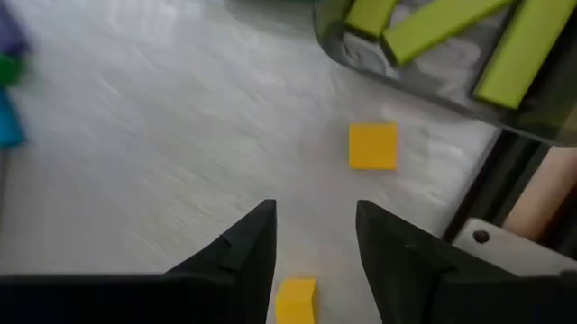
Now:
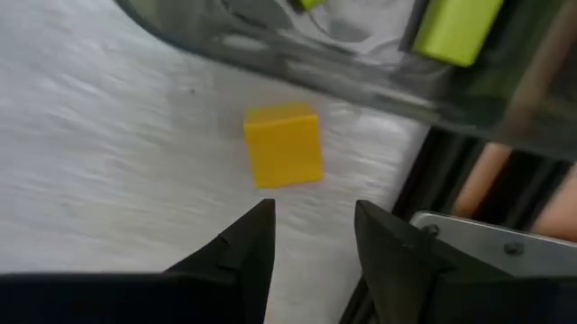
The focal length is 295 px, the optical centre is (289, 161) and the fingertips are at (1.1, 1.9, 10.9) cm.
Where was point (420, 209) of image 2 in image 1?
[473, 216]
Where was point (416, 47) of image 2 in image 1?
[475, 92]
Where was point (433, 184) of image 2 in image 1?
[486, 196]
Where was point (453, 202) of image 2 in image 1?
[506, 215]
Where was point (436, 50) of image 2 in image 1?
[489, 95]
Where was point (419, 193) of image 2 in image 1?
[476, 201]
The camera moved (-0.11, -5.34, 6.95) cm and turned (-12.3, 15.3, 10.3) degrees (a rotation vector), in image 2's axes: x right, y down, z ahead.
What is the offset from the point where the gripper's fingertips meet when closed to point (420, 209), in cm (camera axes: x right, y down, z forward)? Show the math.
Same point in image 1: (473, 216)
Lens distortion: small
Corrected for the turn = (473, 216) rotated by (12.3, -15.3, -10.3) degrees = (377, 126)
Disparity in y = 126 − 209 = -83 px
Pixels from centre = 126 − 161 = -35 px
Depth = (focal length × move down − pixels from centre × move ahead) ÷ disparity = (295 × (-5.34) − (-35) × 6.95) ÷ (-83) = (-1575.3 − (-243.25)) ÷ (-83) = -1332.05 ÷ (-83) = 16.0 cm
Right of the camera = (x − centre x) × depth ÷ focal length = (420 − 289) × 16.0 ÷ 295 = 7.1 cm
Down from the camera = (y − centre y) × depth ÷ focal length = (209 − 161) × 16.0 ÷ 295 = 2.6 cm
From the fingertips = (right, down, depth) − fingertips = (7.1, 2.6, 16.0) − (1.1, 1.9, 10.9) = (6.0, 0.7, 5.1) cm
Between the fingers? no
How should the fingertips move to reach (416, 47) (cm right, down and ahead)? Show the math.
Same point in image 1: (475, 92)
Lens distortion: small
Corrected for the turn = (475, 92) rotated by (12.3, -15.3, -10.3) degrees = (370, 8)
Disparity in x = 370 − 416 = -46 px
Pixels from centre = 370 − 289 = 81 px
Depth = (focal length × move right − pixels from centre × move ahead) ÷ disparity = (295 × (-0.11) − 81 × 6.95) ÷ (-46) = (-32.45 − 562.95) ÷ (-46) = -595.4 ÷ (-46) = 12.9 cm
Right of the camera = (x − centre x) × depth ÷ focal length = (416 − 289) × 12.9 ÷ 295 = 5.6 cm
Down from the camera = (y − centre y) × depth ÷ focal length = (47 − 161) × 12.9 ÷ 295 = -5.0 cm
From the fingertips = (right, down, depth) − fingertips = (5.6, -5.0, 12.9) − (1.1, 1.9, 10.9) = (4.5, -6.9, 2.0) cm
Between the fingers? no
